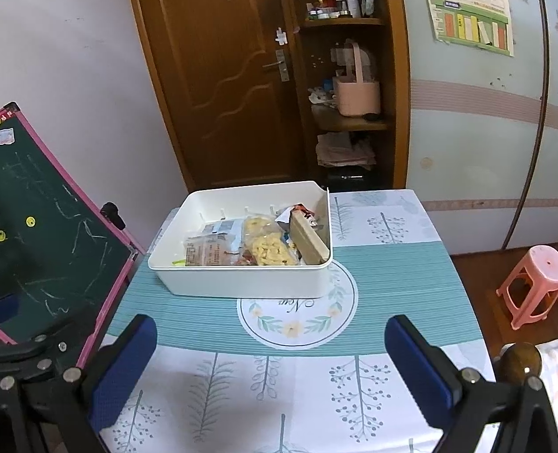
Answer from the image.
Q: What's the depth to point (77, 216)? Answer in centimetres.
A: 64.0 centimetres
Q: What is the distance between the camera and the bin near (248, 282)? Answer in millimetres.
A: 413 millimetres
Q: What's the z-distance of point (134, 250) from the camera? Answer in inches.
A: 32.0 inches
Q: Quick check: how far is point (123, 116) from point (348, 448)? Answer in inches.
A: 59.6 inches
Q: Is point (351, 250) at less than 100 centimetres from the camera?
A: yes
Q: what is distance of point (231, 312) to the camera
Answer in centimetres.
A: 43.2 centimetres
